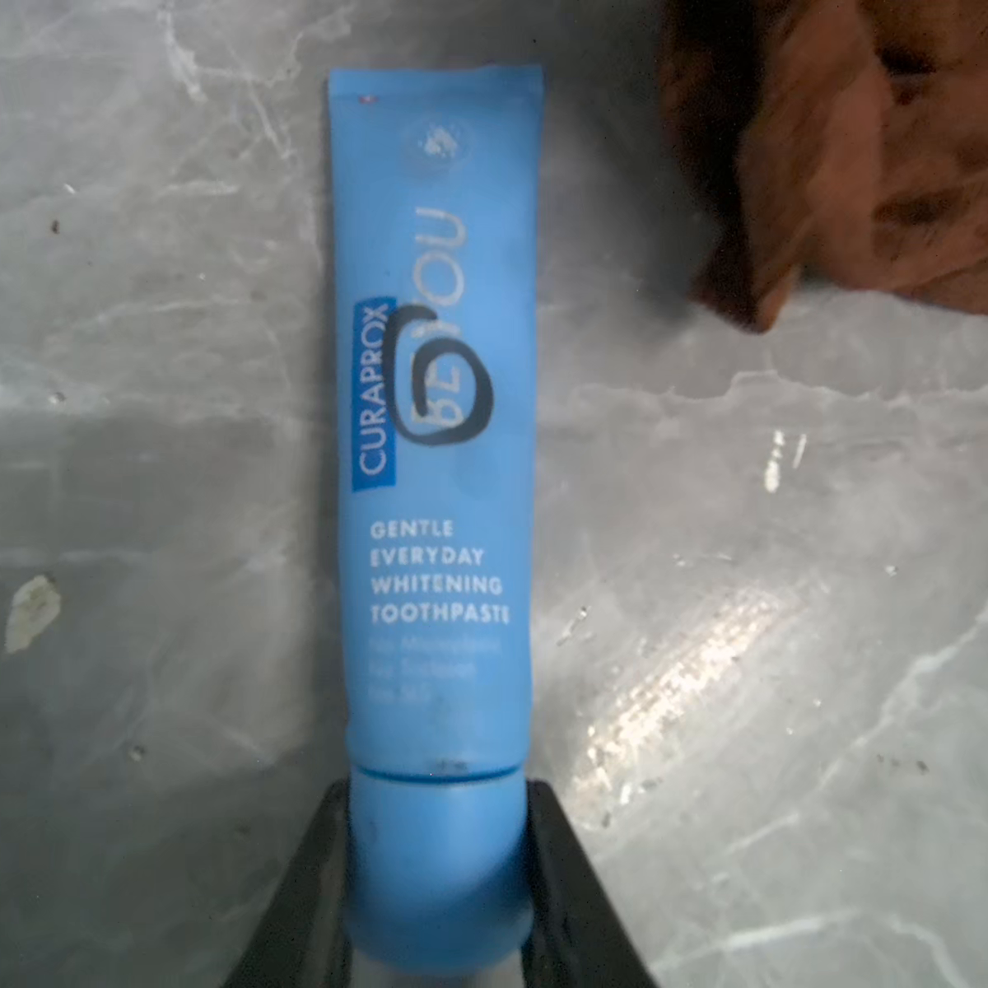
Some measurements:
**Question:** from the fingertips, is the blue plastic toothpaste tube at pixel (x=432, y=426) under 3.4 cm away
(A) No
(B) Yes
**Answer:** A

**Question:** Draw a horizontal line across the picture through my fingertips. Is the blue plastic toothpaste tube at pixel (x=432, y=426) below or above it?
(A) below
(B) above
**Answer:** B

